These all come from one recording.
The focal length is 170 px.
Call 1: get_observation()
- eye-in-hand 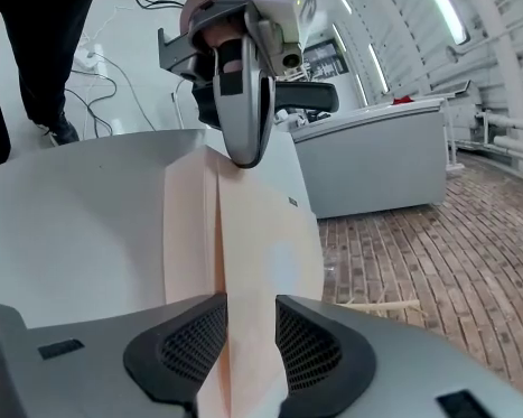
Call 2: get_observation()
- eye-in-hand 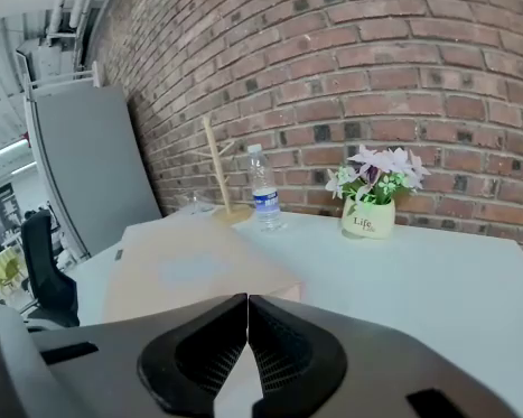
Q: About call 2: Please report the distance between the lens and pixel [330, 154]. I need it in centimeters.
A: Approx. 42.3 centimeters
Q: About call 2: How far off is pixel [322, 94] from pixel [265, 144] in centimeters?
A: Approx. 21.8 centimeters
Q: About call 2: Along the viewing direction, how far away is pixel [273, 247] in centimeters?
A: Approx. 39.5 centimeters
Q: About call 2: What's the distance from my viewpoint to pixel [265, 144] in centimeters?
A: Approx. 50.8 centimeters
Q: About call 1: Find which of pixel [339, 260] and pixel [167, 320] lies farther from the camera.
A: Pixel [339, 260]
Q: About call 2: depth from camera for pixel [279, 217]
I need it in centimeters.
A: Approx. 44.2 centimeters
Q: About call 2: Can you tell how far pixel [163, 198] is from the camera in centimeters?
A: Approx. 101.4 centimeters
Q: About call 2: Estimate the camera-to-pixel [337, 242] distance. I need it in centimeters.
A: Approx. 36.8 centimeters
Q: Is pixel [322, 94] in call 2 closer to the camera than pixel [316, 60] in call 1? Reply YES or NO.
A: YES
